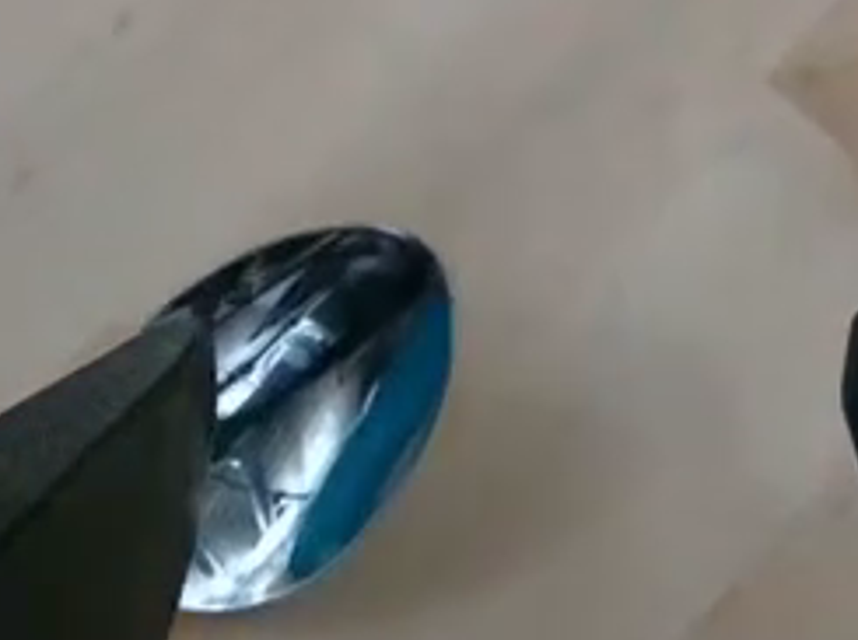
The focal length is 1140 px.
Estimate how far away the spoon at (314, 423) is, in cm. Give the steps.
Physical size ≈ 4.2 cm
Endpoints: (301, 234), (325, 573)
Size in the image = √((325 − 301)² + (573 − 234)²) = 340 px
Depth = focal length × physical size ÷ size in the image = 1140 × 4.2 ÷ 340 = 14.1 cm
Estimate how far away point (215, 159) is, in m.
0.171
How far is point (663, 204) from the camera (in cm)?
16.5
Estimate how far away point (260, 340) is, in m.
0.137
